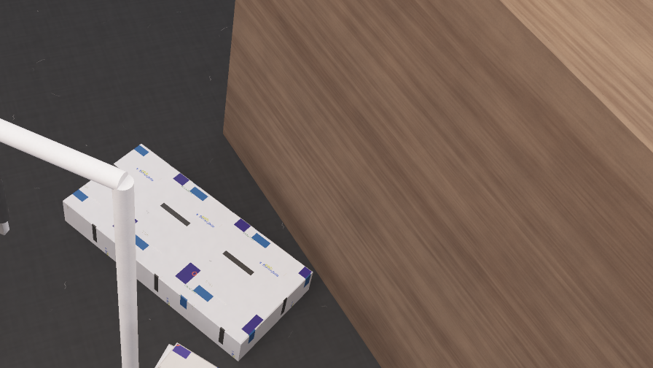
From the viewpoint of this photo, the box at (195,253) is 68.9 centimeters away.
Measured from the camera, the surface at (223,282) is 67.6 centimeters away.
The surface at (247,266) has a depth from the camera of 68.9 centimeters.
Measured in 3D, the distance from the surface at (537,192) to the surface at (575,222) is 2.7 centimeters.
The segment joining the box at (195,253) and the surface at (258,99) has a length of 13.6 centimeters.
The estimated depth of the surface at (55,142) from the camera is 38.1 centimeters.
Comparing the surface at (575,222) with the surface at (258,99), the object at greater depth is the surface at (258,99).
